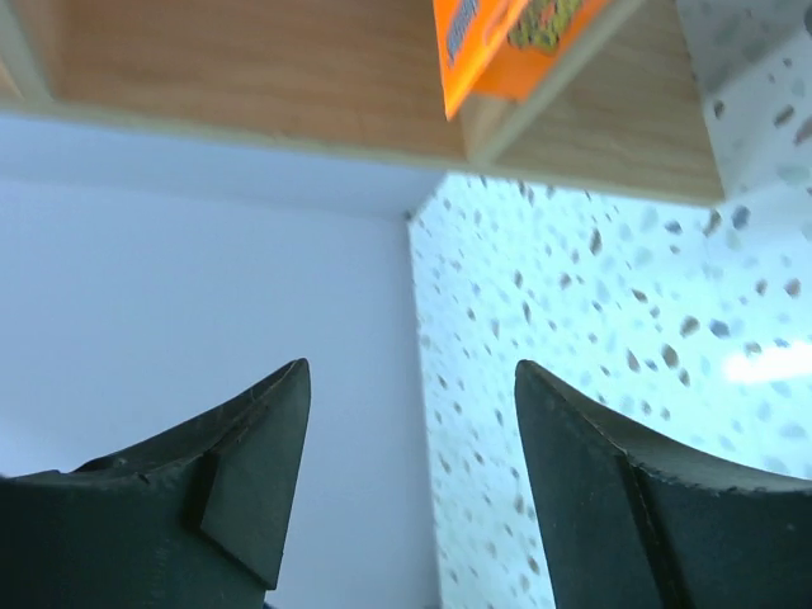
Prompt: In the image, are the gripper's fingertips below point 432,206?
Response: yes

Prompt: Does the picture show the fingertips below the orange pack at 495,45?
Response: yes

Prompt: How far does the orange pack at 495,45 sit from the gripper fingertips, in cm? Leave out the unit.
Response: 12.0

